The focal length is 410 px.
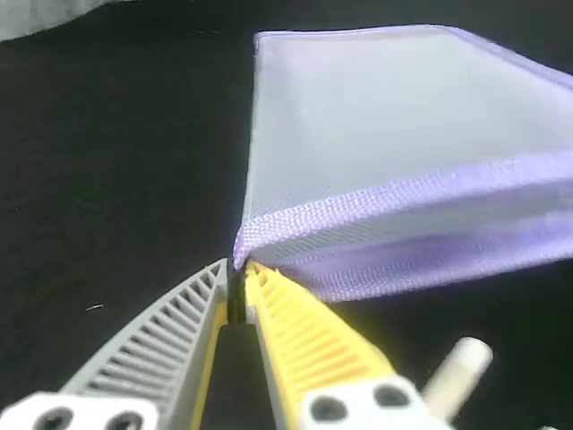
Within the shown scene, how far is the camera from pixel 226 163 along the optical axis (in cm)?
25.0

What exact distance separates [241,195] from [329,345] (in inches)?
5.80

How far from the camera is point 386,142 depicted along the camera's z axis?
9.48 inches

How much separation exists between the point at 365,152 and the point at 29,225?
7.71 inches

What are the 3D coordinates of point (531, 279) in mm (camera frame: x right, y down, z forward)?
(125, 35, 201)

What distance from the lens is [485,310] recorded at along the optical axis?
0.193 metres

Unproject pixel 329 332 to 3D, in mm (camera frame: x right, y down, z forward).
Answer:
(12, 29, 97)

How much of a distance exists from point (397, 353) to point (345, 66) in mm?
198

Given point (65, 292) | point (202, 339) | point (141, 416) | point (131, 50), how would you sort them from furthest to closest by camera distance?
point (131, 50) → point (65, 292) → point (202, 339) → point (141, 416)

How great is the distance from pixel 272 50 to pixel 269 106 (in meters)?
0.060

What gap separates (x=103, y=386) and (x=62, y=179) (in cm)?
20.3

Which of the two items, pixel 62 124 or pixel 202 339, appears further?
pixel 62 124

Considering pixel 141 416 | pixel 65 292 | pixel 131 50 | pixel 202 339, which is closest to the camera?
pixel 141 416

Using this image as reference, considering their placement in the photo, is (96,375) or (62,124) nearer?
(96,375)

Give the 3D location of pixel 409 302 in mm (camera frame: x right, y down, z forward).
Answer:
(64, 45, 196)

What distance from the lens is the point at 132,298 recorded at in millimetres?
204

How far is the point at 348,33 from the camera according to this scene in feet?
1.074

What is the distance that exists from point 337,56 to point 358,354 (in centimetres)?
25.5

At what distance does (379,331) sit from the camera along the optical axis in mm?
189

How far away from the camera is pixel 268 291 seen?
11.2 centimetres

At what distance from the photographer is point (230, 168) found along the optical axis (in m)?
0.247

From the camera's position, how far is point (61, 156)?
0.261 m

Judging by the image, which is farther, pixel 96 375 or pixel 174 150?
pixel 174 150
